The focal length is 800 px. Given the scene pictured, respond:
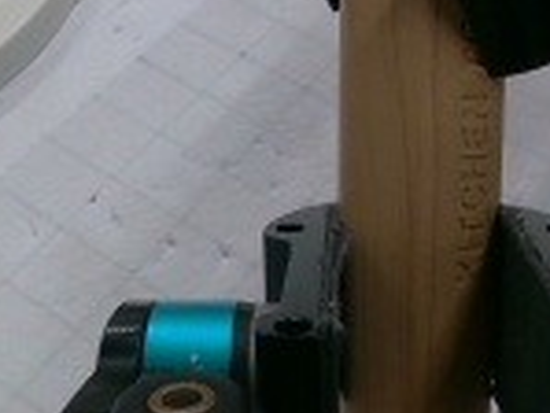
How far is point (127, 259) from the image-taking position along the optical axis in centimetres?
20.7

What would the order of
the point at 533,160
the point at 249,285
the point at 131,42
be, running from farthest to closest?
the point at 131,42
the point at 533,160
the point at 249,285

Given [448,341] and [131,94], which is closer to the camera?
[448,341]

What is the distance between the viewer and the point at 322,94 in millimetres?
242

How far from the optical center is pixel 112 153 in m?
0.227

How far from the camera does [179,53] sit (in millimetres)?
251

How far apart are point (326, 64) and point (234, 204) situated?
60 mm

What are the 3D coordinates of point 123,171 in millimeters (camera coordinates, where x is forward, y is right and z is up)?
(224, -41, 9)

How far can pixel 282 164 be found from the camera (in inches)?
8.89

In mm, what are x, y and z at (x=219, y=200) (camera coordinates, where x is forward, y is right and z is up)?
(218, -14, 1)

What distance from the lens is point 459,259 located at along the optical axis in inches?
3.41

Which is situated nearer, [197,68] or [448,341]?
[448,341]

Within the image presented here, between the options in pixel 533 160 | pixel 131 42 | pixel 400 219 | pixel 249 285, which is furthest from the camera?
pixel 131 42

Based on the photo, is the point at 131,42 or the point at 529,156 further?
the point at 131,42

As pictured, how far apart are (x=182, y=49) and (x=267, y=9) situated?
0.032 meters

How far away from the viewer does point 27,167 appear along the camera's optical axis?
0.224m

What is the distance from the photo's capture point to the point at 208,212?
21.6 centimetres

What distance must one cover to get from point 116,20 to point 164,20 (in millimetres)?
15

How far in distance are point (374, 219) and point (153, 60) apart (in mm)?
173

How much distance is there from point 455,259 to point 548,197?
145 mm

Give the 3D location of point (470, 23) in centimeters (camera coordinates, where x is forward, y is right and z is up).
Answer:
(9.3, 2.3, 2.1)

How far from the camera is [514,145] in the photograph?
231mm
